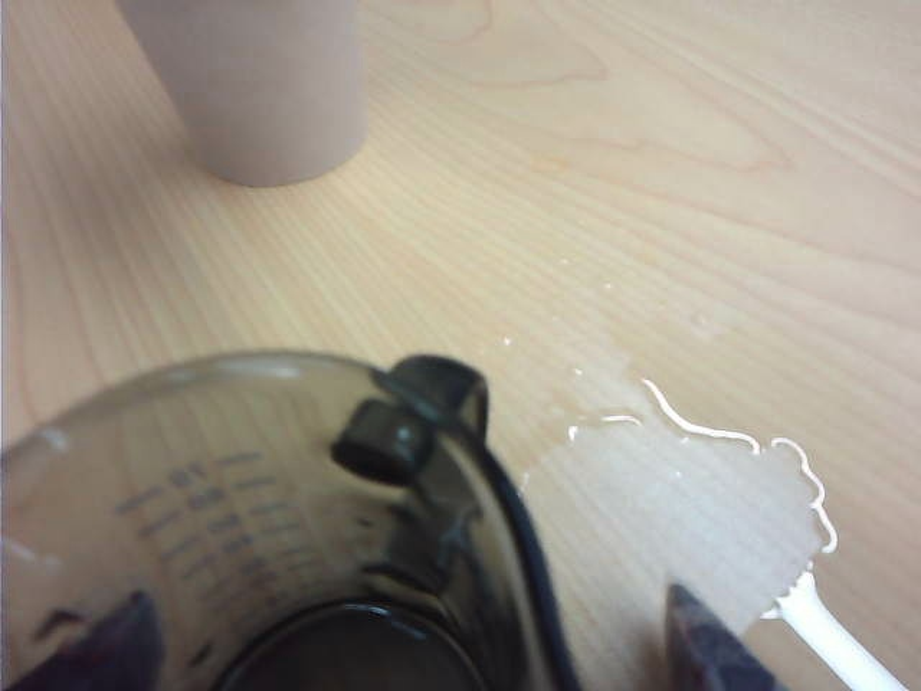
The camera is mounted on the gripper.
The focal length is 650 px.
Looking down from my wrist, is the spill near (691, 491) off to my left? Answer in JSON. -> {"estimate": false}
how far in front of the tool tip is the spill near (691, 491), along the approach
Measure in m. Answer in JSON. -> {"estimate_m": 0.028}
